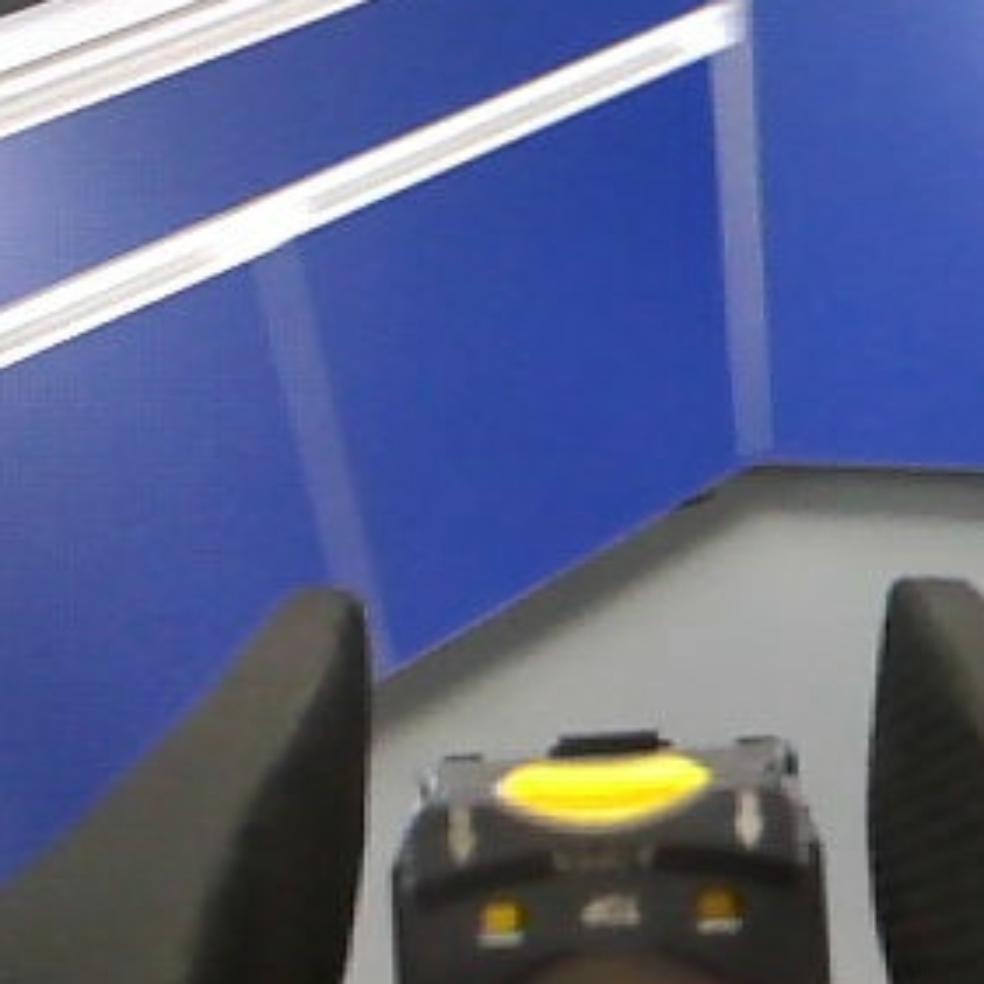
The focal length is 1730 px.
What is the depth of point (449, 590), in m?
1.40
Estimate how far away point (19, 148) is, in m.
1.02
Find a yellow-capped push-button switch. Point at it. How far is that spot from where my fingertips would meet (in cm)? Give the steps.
Where the fingertips would meet: pixel (638, 702), depth: about 12.0 cm
Yellow-capped push-button switch: pixel (593, 793), depth: about 11.8 cm
Ahead = object depth - fingertip depth = 11.8 - 12.0 = -0.2 cm
Right of the fingertips: about -0.3 cm
Down from the fingertips: about 0.5 cm
Straight-line distance = sqrt(ahead^2 + right^2 + down^2) = sqrt((-0.2)^2 + (-0.3)^2 + 0.5^2) = 0.6 cm
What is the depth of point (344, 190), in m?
1.17
